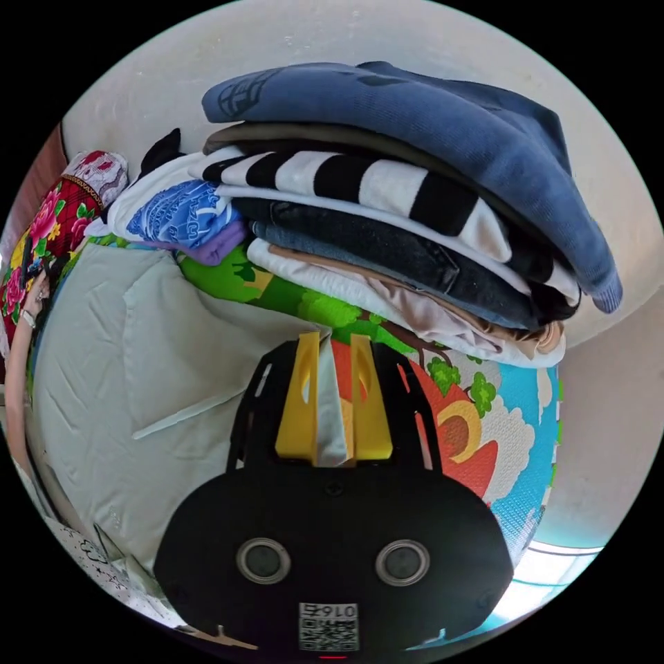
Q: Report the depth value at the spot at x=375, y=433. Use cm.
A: 6.4 centimetres
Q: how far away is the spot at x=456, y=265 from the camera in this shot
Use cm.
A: 14.6 centimetres
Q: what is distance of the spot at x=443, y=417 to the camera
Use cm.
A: 22.8 centimetres
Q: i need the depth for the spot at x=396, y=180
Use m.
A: 0.110 metres
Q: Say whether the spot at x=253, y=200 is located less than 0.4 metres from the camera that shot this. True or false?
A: true
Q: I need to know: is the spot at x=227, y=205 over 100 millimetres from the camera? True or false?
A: true
